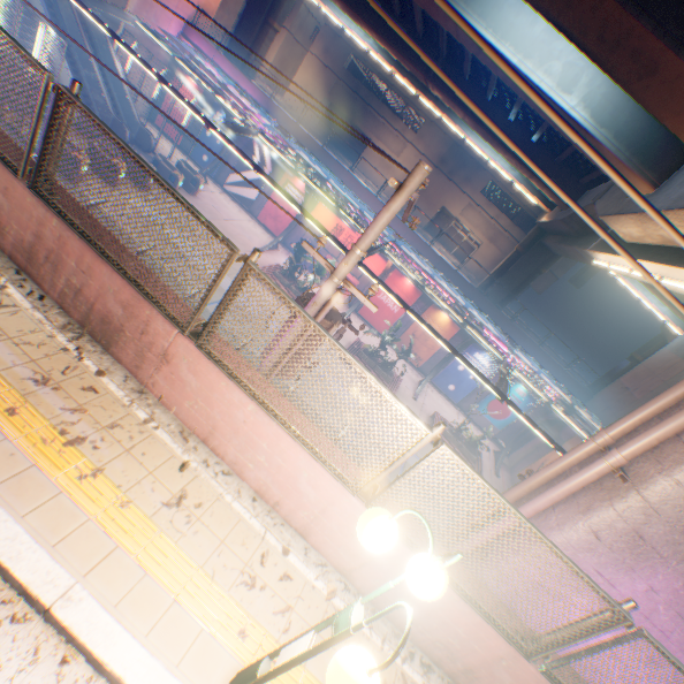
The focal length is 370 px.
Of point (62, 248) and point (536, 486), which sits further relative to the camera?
point (536, 486)

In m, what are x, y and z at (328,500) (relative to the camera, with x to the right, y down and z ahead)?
(-0.14, 1.78, 4.09)

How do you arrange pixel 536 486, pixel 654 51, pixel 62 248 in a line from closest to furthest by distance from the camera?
pixel 62 248
pixel 536 486
pixel 654 51

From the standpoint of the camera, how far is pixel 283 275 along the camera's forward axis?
22.4 metres

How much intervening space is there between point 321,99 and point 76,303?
4843 cm

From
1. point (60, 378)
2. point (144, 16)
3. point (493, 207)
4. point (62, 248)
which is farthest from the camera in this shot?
point (493, 207)

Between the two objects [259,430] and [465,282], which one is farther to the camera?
[465,282]

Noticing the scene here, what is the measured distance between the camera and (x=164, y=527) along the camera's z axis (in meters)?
3.56

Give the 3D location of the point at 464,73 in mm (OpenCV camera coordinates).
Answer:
(6751, -14709, 20536)

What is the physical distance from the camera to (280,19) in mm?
33288

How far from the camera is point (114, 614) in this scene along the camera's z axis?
289 cm

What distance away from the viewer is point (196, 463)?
426 centimetres

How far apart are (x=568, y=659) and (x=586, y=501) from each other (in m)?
2.20

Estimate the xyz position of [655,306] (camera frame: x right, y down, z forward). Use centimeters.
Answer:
(2208, -244, 2561)

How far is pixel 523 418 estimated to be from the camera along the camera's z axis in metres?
12.4

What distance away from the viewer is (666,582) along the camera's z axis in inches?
187

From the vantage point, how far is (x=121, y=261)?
13.3ft

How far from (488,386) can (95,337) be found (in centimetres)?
1143

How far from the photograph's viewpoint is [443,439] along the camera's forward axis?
69.3 ft

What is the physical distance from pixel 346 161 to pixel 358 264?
117 feet

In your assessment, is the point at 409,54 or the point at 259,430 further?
the point at 409,54

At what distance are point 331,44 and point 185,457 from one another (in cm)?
5134

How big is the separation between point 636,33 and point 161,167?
22971mm
